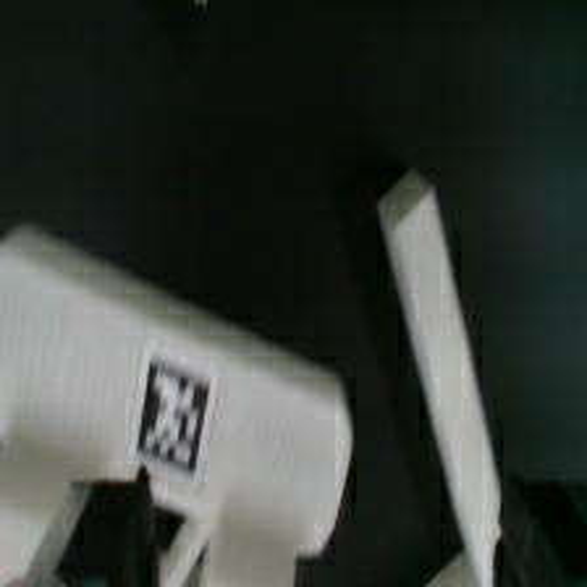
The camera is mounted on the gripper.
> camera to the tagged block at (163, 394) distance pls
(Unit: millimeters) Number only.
144
